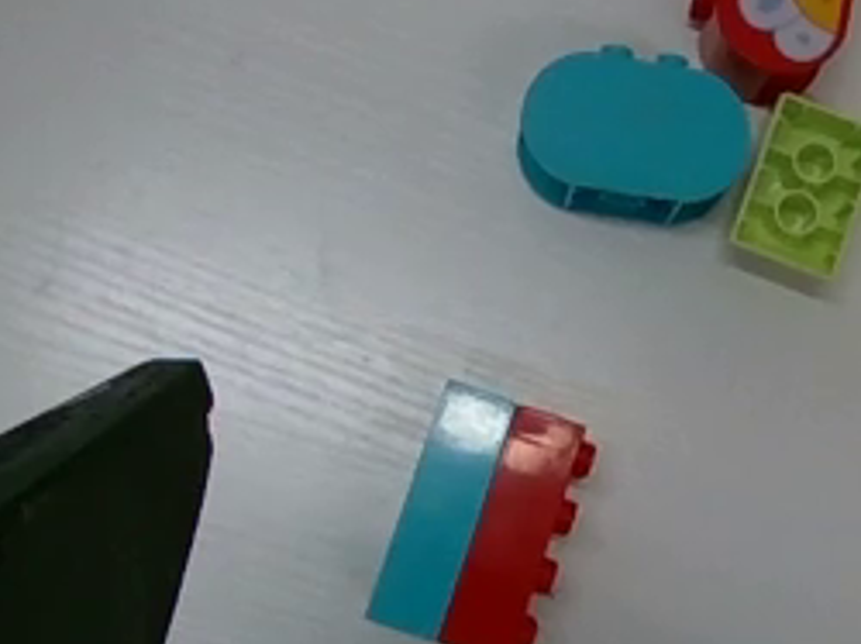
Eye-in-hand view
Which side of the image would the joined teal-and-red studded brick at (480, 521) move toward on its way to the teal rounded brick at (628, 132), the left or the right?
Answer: right
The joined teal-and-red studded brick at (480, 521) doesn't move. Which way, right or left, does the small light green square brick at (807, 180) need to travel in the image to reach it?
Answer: left
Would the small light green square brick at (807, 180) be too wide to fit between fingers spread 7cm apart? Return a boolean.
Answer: false
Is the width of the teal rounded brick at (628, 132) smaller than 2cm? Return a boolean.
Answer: false
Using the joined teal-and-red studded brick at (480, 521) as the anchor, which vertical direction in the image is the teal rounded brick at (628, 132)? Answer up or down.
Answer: up
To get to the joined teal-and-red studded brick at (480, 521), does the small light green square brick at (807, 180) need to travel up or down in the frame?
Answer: down
